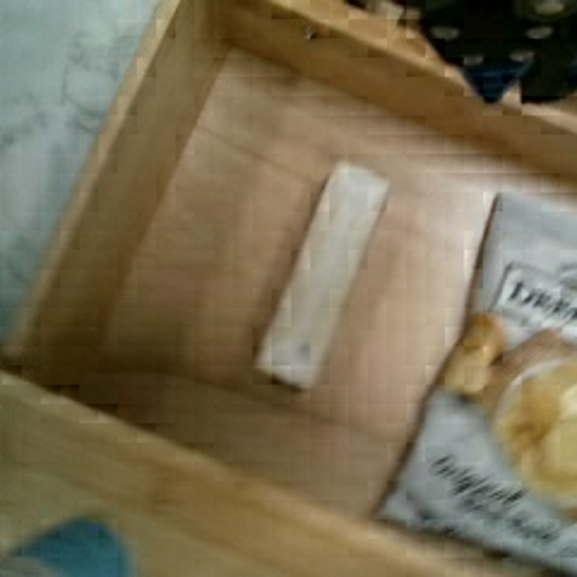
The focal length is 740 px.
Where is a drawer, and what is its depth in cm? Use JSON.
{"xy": [150, 217], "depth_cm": 40.9}
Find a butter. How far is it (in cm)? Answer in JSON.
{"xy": [323, 275], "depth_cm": 37.8}
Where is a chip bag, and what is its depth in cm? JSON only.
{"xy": [570, 397], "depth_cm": 36.1}
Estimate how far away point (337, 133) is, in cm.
41.7
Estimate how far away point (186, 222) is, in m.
0.413
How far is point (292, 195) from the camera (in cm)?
41.4
